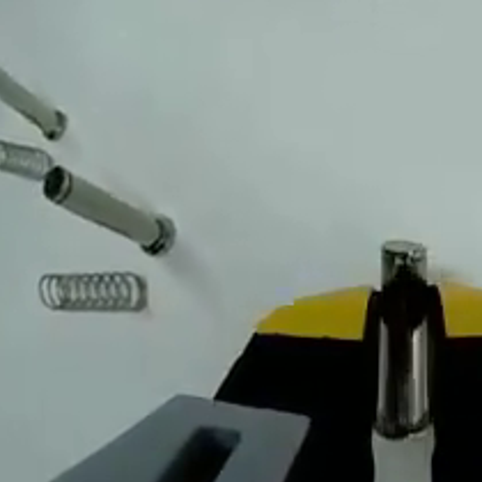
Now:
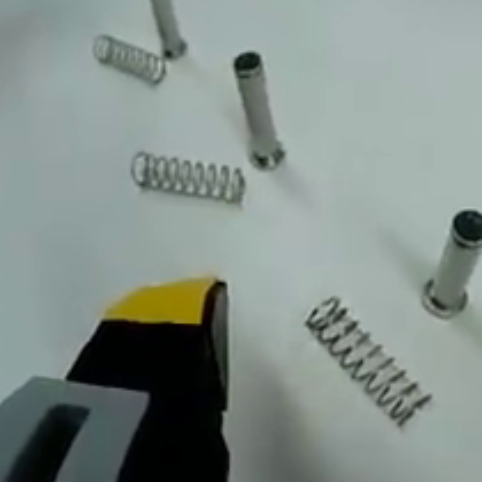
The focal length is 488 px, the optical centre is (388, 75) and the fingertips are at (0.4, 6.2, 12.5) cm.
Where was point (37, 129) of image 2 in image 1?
out of view
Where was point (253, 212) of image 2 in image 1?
[158, 310]
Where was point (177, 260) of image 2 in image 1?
[110, 384]
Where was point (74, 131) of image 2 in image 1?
out of view
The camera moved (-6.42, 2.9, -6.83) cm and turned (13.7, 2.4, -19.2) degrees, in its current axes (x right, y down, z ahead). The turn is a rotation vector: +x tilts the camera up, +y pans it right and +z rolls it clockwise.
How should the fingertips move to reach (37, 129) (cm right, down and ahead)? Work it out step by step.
In image 1: out of view, so can't triangulate
Depth ≈ 21.3 cm
Right of the camera ≈ -18.9 cm
Down from the camera ≈ 2.9 cm
From the fingertips = (right, down, depth) − fingertips = (-18.9, 2.9, 21.3) − (0.4, 6.2, 12.5) = (-19.3, -3.3, 8.8) cm
Is that point where the fingertips would close? no
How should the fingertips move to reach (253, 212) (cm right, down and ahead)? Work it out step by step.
In image 1: (158, 310)
Lens distortion: too large to triangulate
Depth ≈ 19.3 cm
Right of the camera ≈ -5.6 cm
Down from the camera ≈ 5.7 cm
From the fingertips = (right, down, depth) − fingertips = (-5.6, 5.7, 19.3) − (0.4, 6.2, 12.5) = (-6.0, -0.5, 6.8) cm
Is that point where the fingertips would close? no
